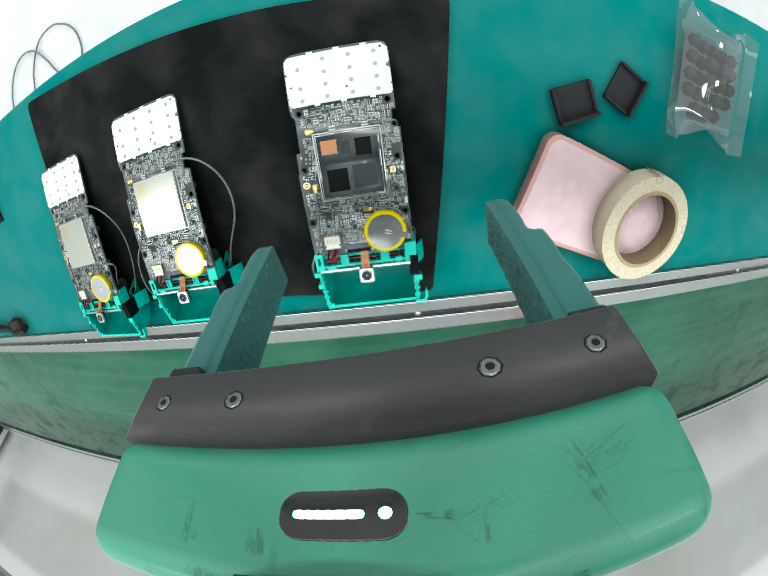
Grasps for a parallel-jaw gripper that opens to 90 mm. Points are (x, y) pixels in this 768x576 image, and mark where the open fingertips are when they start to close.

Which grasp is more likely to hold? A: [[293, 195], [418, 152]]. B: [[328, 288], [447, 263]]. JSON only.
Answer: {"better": "A", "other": "off_balance"}

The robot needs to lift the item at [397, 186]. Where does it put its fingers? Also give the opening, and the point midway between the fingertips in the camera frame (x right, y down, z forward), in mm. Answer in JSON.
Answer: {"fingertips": [[289, 195], [424, 171]], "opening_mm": 84, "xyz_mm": [-17, -64, 206]}

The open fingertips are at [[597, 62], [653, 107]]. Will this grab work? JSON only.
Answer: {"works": true}

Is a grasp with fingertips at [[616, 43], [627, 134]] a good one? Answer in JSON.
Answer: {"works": false, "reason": "slips"}

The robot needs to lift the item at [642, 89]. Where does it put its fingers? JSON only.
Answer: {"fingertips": [[604, 62], [643, 112]]}

